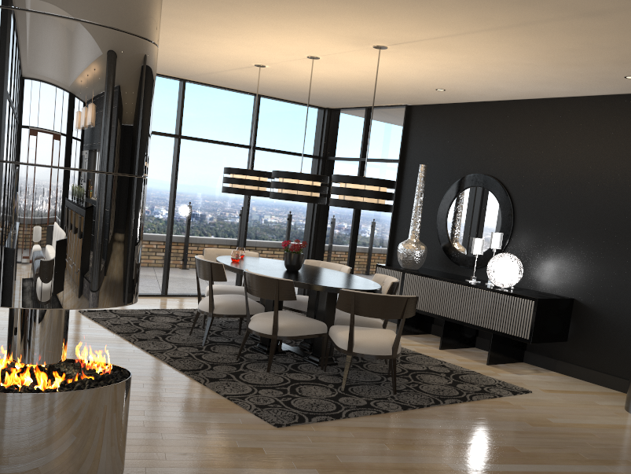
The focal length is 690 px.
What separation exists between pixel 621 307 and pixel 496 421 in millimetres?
2237

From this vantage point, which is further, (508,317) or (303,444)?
(508,317)

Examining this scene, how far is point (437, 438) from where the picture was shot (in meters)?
4.52

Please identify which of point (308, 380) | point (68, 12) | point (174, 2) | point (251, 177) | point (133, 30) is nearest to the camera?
point (68, 12)

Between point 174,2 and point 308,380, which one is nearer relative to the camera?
point 174,2

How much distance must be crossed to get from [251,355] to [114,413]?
302cm

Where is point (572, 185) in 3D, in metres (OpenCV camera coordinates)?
(2.54, -0.50, 7.02)

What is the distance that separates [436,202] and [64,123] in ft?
20.0

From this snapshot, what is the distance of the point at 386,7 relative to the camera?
4.61 metres

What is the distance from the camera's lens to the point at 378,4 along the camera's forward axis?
179 inches

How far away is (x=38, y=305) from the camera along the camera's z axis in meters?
2.84

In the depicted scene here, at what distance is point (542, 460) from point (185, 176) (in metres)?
5.89

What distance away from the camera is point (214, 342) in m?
6.47

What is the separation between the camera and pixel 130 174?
3.07 meters

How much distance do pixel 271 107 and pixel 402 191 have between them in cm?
216

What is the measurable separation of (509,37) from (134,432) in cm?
368

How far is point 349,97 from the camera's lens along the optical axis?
8.73 meters

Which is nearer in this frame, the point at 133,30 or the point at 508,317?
the point at 133,30

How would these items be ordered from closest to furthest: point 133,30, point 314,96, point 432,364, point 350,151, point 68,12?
point 68,12, point 133,30, point 432,364, point 314,96, point 350,151

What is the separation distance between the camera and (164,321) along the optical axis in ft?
23.6

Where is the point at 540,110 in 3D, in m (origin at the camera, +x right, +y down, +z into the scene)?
(2.32, -1.30, 7.37)

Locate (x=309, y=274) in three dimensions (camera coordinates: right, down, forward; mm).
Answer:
(-51, 347, 6345)

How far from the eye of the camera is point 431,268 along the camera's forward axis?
8.40 m
